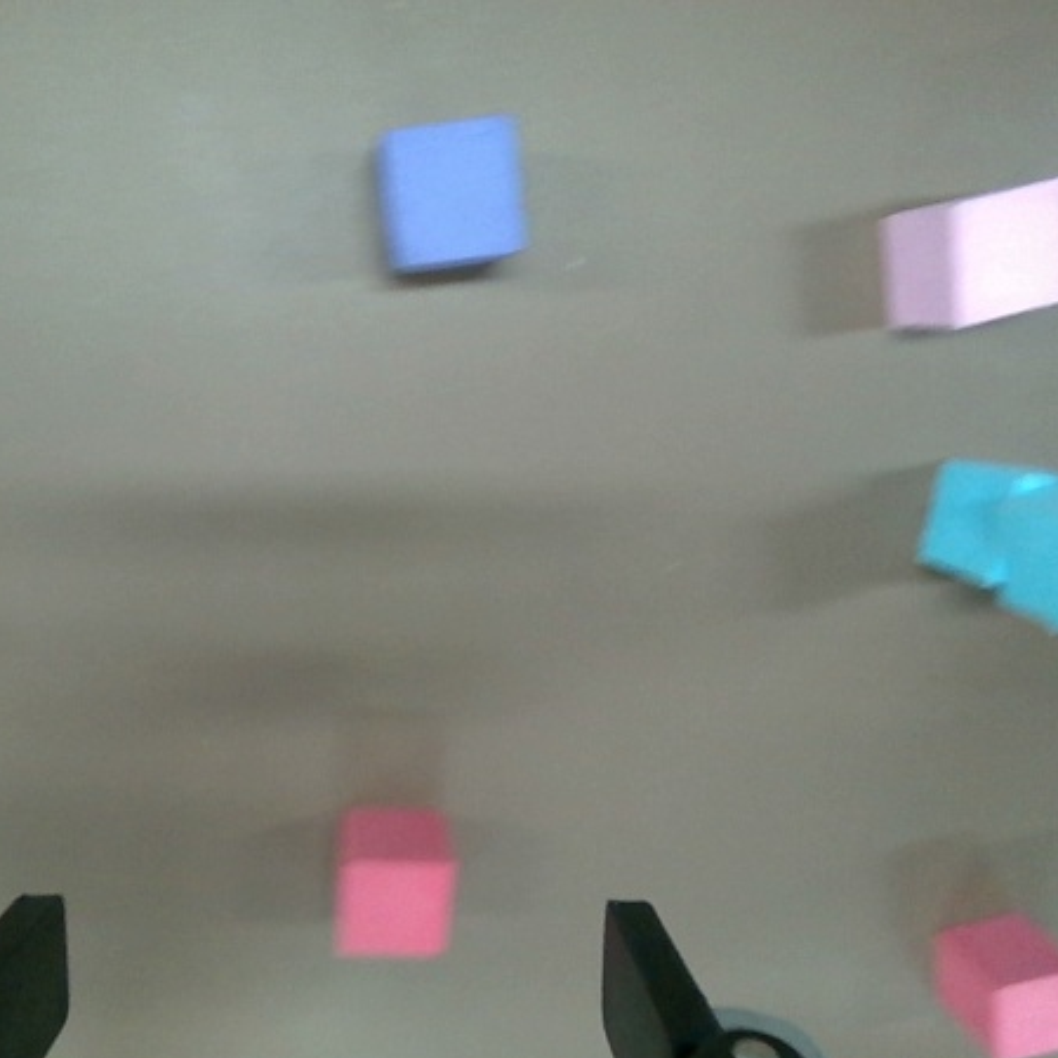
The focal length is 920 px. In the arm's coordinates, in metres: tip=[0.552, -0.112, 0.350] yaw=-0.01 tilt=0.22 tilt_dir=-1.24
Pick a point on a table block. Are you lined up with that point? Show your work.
Table block: pixel (397, 861)
Going straight down, the gripper lands at: (327, 501)
Offset right in the image ~ 0.030 m
Offset up in the image ~ -0.191 m
Image right, in the arm's axes = (cos(yaw), sin(yaw)) = (cos(-0.01), sin(-0.01)) = (1.000, -0.010)
Image up, in the arm's axes = (-sin(yaw), cos(yaw)) = (0.010, 1.000)
Move = offset right * image right + offset up * image up = 0.030 * (1.000, -0.010) + (-0.191) * (0.010, 1.000) = (0.028, -0.191) m
Target = tip + move = (0.552, -0.112) + (0.028, -0.191) = (0.580, -0.303) m
Distance to move = sqrt(0.028**2 + (-0.191)**2) = 0.193 m
Lined up (within 0.02 m)? 0.193 >= 0.02, so no
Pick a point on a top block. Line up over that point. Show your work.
Top block: pixel (448, 175)
Going straight down, the gripper lands at: (327, 501)
Offset right in the image ~ 0.061 m
Offset up in the image ~ 0.160 m
Image right, in the arm's axes = (cos(yaw), sin(yaw)) = (cos(-0.01), sin(-0.01)) = (1.000, -0.010)
Image up, in the arm's axes = (-sin(yaw), cos(yaw)) = (0.010, 1.000)
Move = offset right * image right + offset up * image up = 0.061 * (1.000, -0.010) + 0.160 * (0.010, 1.000) = (0.063, 0.159) m
Target = tip + move = (0.552, -0.112) + (0.063, 0.159) = (0.615, 0.047) m
Distance to move = sqrt(0.063**2 + 0.159**2) = 0.171 m
Lined up before moving (within 0.02 m)? 0.171 >= 0.02, so no
